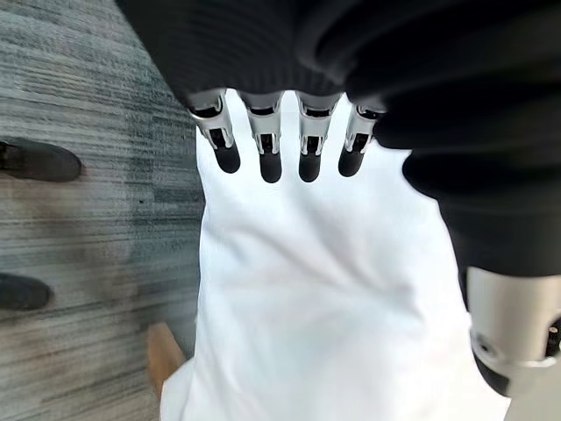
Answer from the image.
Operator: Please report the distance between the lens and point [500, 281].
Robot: 6.9 cm
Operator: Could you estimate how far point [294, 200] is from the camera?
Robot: 27.2 cm
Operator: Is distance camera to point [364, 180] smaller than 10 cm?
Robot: no
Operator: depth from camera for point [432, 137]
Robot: 5.8 cm
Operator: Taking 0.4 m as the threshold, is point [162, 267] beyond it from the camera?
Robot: yes
